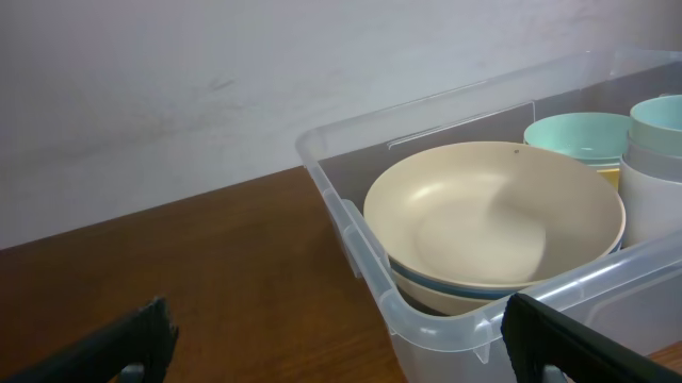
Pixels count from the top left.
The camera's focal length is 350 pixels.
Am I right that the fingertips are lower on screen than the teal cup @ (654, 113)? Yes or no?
Yes.
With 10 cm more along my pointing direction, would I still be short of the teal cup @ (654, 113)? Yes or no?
Yes.
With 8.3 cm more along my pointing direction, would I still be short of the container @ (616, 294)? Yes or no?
No.
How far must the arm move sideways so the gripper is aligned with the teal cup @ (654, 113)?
Right by 24.3 cm.
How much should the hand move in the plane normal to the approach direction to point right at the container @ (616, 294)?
Right by 11.9 cm, down by 3.2 cm.
